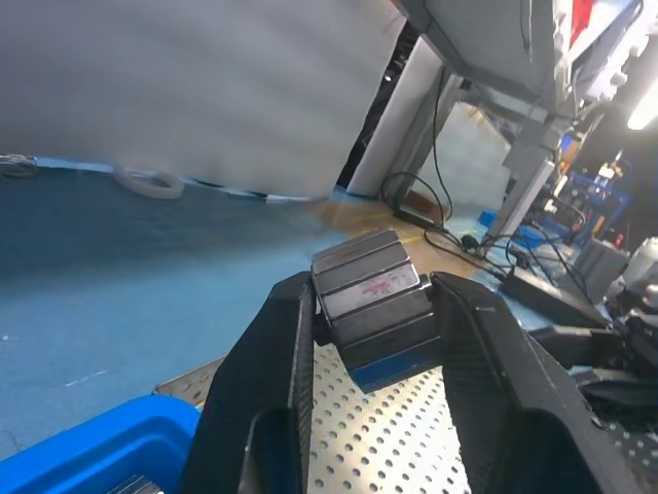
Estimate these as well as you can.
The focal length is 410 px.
Work out how far the roller at [372, 307] is from the camera's viewpoint. In millimeters, please.
93 mm
Work out how far pixel [461, 311] is from the camera's viewpoint. In millimeters, please.
80 mm
Work out how far pixel [361, 99] is from the camera's viewpoint. In millimeters, please.
801 mm
Work out how far pixel [345, 326] is from the camera's viewpoint. In millimeters, please.
92 mm
Work out how far pixel [165, 87] is from the camera's viewpoint. In millimeters, please.
499 mm
Work out how far pixel [314, 206] is from the camera's viewpoint. In millimeters, please.
823 mm
For my depth test, please say which of pixel [396, 106] and pixel [385, 200] is the farther object.
pixel [385, 200]
